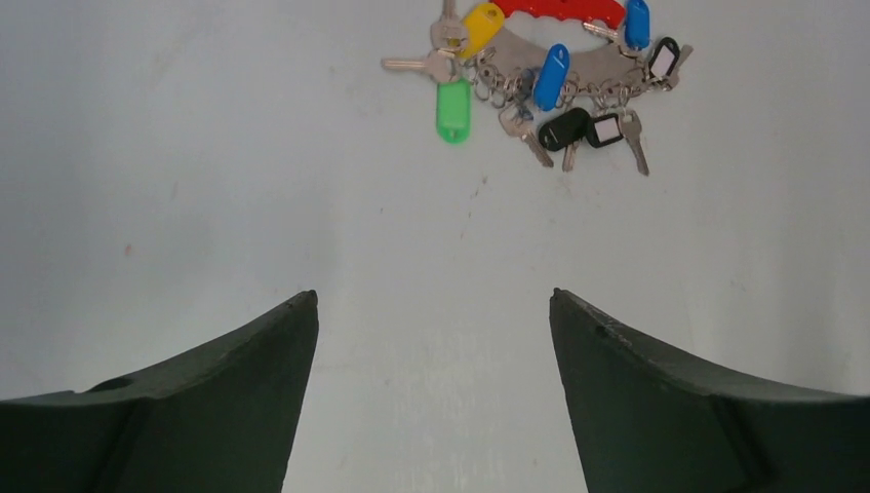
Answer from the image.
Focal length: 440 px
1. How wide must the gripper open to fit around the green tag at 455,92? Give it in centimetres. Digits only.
2.3
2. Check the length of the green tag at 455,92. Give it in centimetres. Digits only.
4.1
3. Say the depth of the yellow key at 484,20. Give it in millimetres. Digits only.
304
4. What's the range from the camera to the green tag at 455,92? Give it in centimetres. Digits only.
29.7
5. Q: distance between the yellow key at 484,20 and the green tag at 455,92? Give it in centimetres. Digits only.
5.7
